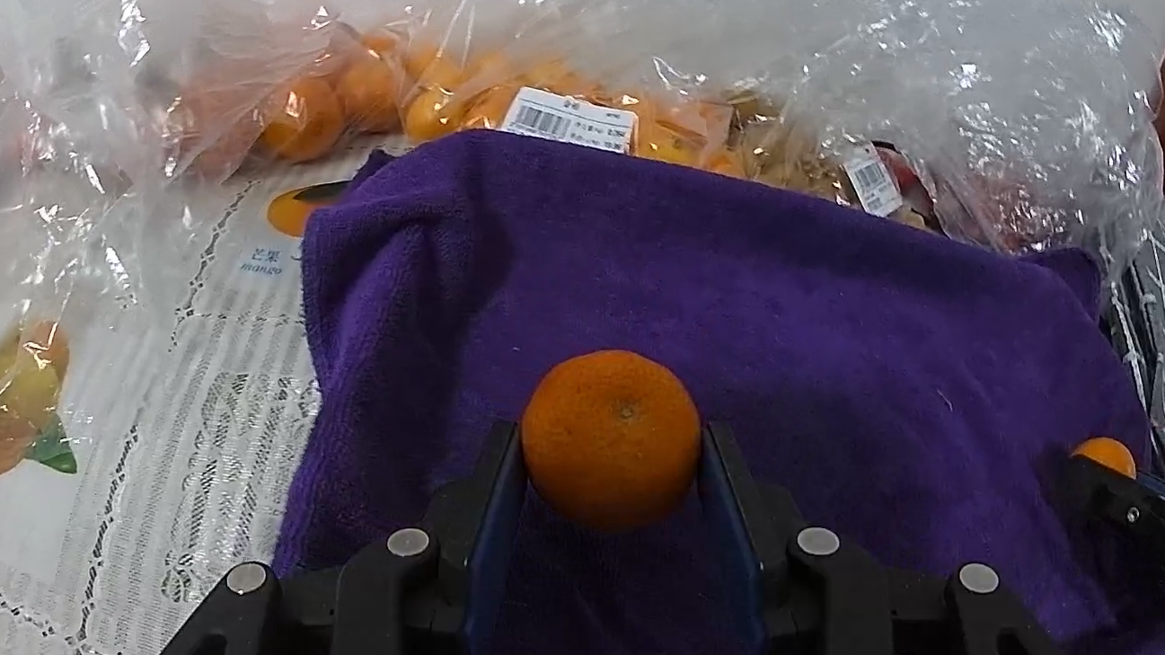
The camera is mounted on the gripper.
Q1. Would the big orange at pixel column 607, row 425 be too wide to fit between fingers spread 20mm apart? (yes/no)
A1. Yes

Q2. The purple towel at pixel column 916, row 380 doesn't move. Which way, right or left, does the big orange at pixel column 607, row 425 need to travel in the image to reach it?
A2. right

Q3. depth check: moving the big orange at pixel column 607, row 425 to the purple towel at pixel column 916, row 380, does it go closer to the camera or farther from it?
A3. farther

